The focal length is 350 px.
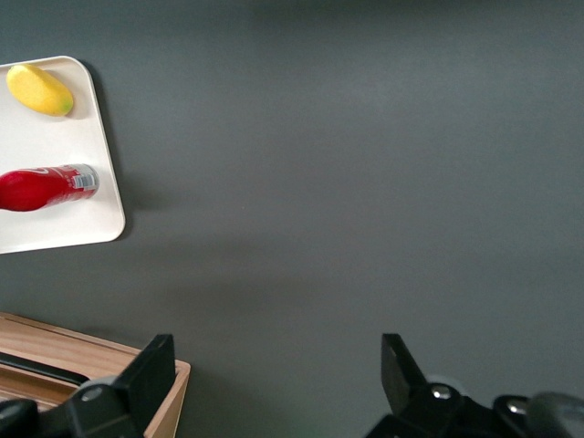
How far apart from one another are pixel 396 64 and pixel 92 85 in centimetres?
42.3

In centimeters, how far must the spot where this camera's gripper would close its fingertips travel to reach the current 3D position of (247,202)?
38.0

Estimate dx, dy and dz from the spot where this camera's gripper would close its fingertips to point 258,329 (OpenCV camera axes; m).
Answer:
(-0.051, 0.125, 0.413)

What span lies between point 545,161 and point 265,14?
437mm

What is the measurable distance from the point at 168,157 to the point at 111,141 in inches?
3.39

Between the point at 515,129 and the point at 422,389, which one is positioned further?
the point at 515,129

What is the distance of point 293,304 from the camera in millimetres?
555

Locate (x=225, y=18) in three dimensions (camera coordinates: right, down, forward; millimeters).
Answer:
(-94, -269, 467)

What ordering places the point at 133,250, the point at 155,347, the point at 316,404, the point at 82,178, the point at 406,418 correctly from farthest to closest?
the point at 316,404
the point at 133,250
the point at 82,178
the point at 155,347
the point at 406,418

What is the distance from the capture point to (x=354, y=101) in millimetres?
484

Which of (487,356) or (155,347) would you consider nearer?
(155,347)

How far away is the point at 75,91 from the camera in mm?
496

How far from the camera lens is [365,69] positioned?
47.4 cm

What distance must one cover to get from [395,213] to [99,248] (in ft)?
1.50

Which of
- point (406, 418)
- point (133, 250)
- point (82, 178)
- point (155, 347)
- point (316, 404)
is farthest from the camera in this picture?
point (316, 404)

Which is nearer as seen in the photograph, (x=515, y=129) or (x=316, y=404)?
(x=515, y=129)

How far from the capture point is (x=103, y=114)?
50.3 centimetres

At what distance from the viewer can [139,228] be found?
538 millimetres

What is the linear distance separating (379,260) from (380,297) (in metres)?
0.06

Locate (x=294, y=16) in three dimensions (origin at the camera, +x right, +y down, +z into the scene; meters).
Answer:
(-0.003, -0.269, 0.463)

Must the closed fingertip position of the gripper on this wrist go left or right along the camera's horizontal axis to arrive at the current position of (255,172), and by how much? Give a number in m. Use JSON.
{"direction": "left", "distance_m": 0.049}

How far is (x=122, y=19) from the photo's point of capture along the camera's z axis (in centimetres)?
47.2

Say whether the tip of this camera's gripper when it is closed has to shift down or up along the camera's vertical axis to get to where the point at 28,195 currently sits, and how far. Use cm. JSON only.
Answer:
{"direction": "up", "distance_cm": 7.8}

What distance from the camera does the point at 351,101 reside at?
0.48 m

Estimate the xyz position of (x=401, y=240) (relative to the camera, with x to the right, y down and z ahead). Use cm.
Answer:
(15.7, 3.1, 52.5)

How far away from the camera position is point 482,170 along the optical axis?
0.50 metres

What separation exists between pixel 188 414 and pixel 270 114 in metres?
0.53
